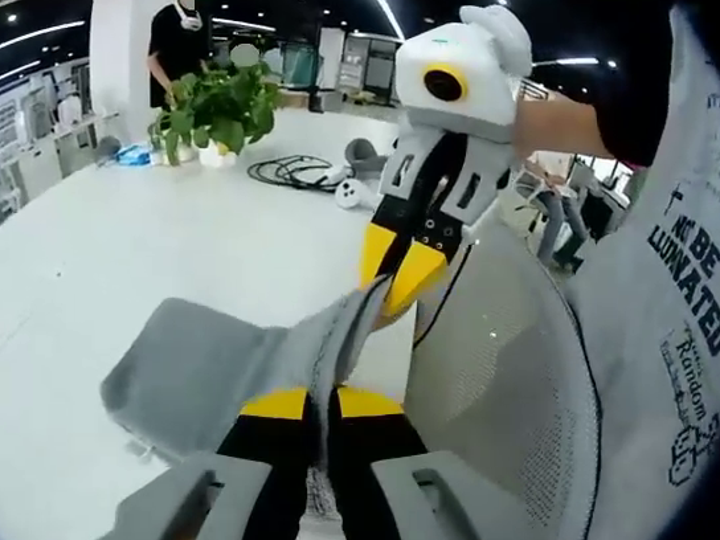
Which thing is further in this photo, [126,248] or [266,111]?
[266,111]

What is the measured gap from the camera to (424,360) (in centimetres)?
33.6

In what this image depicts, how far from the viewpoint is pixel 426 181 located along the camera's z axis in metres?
0.179

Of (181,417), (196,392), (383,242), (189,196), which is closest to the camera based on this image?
(383,242)

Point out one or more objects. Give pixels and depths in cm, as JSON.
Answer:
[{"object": "grey towel", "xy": [204, 368], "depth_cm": 26.1}]

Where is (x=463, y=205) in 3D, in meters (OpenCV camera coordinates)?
(0.061, -0.037, 0.154)

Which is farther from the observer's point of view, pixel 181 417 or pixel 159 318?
pixel 159 318

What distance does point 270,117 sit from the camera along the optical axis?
0.595 metres

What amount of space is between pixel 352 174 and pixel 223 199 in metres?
0.341

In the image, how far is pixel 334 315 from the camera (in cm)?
14.3

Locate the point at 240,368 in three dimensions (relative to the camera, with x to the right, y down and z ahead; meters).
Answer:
(-0.129, 0.110, 0.274)

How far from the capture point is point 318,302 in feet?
1.242

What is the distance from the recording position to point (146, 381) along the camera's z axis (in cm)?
22.3

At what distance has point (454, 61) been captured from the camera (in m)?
0.109

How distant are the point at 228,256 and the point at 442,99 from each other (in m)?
0.387

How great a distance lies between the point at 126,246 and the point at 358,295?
0.473m

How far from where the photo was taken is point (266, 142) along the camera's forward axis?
90.6 cm

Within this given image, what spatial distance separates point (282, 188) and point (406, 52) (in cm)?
55.1
